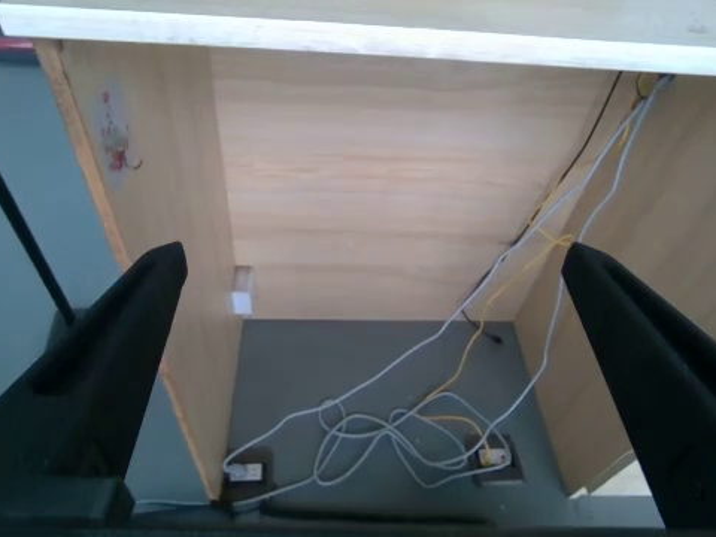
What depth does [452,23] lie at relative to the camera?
283 mm

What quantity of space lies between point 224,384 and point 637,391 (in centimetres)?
105.0

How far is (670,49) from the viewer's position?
0.293 m

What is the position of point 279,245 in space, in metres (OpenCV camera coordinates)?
(-0.182, -0.052, 1.167)

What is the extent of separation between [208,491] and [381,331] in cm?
60.4

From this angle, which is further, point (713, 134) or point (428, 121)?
point (428, 121)

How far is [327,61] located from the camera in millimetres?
863

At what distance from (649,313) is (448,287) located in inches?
48.55

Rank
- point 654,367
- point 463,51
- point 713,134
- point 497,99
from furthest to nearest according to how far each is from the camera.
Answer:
point 497,99, point 713,134, point 463,51, point 654,367

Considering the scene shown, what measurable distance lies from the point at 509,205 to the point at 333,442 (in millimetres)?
678

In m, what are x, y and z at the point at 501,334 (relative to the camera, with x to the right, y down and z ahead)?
(0.396, 0.185, 1.396)

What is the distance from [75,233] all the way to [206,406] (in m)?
0.734

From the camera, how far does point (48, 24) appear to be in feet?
0.869

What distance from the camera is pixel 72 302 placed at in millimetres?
1202

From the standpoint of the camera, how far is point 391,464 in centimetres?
115.9

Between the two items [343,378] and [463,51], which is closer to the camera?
[463,51]

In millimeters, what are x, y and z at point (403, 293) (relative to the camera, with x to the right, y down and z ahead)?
(120, 67, 1330)

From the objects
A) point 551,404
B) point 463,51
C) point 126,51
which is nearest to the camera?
point 463,51

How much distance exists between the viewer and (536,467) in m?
1.187

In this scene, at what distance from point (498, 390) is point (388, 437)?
0.319 meters

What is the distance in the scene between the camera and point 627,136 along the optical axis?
0.965 metres

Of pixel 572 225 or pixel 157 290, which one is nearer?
pixel 157 290

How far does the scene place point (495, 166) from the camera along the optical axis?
1049 millimetres
